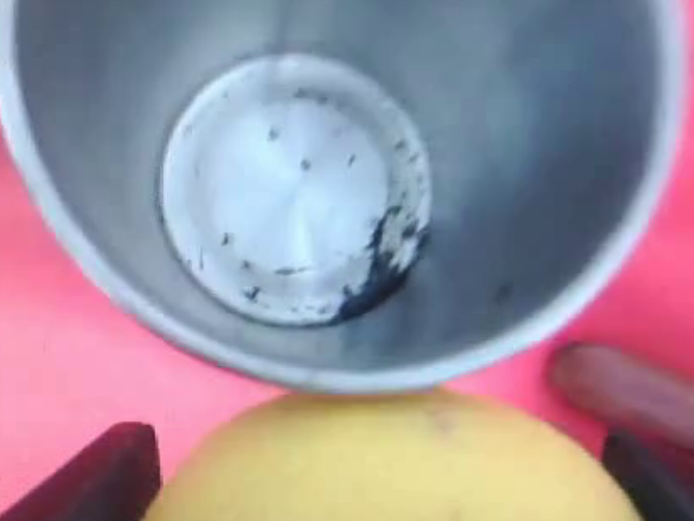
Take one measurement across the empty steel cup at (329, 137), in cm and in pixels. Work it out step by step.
Actual size ≈ 7.3 cm
Edge pixels: (9, 137), (674, 137)
Apparent size = 674 - 9 = 665 px
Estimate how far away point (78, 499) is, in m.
0.092
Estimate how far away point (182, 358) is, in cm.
16.0
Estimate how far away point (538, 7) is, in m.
0.119
